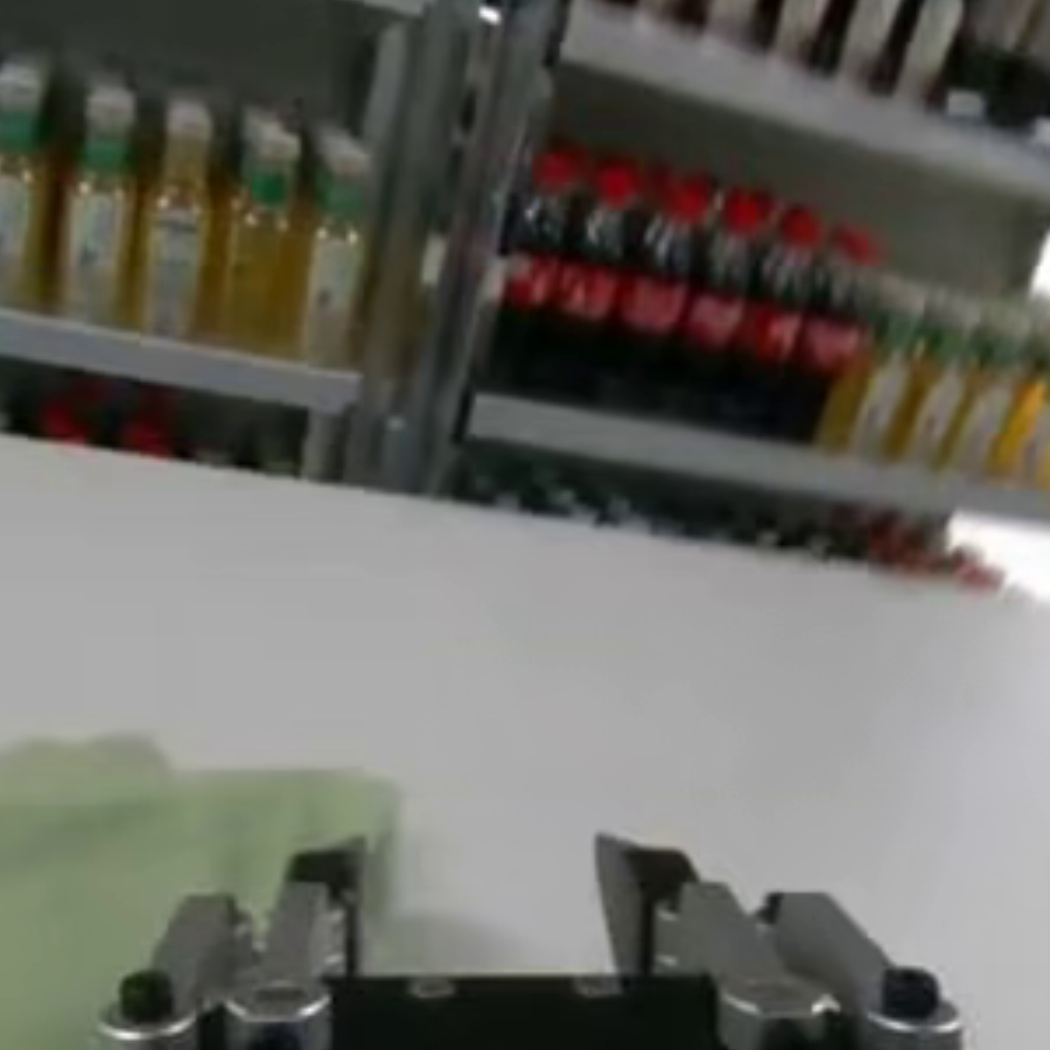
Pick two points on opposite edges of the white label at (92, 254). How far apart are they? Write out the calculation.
True span ≈ 11.3 cm
Endpoints: (84, 321), (100, 192)
Apparent span = √((100 - 84)² + (321 - 192)²) = 130 px
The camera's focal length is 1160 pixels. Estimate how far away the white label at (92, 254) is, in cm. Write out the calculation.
Depth = focal length · true span / apparent span = 1160 · 11.3 / 130 = 100.8 cm
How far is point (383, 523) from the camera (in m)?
0.558
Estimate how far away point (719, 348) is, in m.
1.199
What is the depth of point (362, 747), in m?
0.378
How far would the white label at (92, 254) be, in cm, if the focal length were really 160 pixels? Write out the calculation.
Depth = focal length · true span / apparent span = 160 · 11.3 / 130 = 13.9 cm
